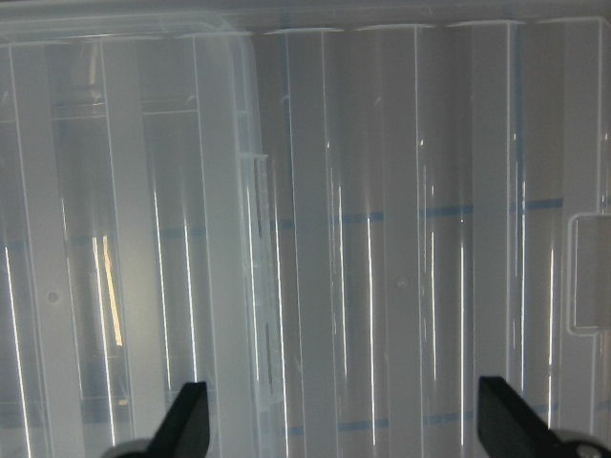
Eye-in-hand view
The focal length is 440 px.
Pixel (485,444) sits 14.0 cm from the camera.
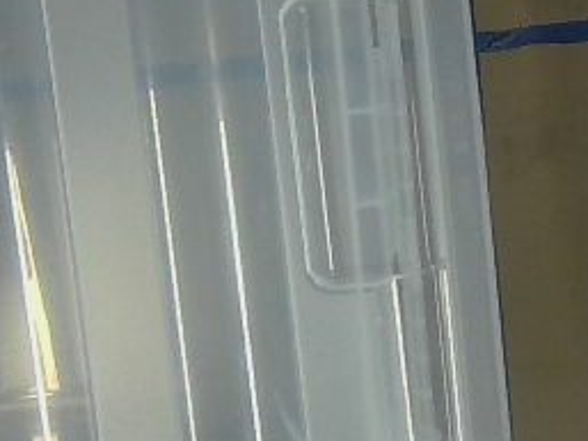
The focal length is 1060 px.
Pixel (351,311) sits 34.6 cm from the camera.
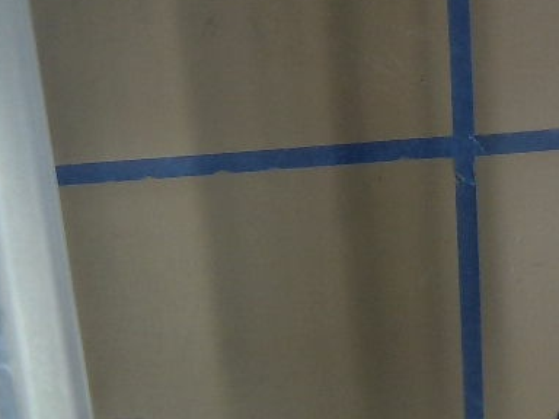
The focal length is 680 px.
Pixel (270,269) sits 33.5 cm from the camera.
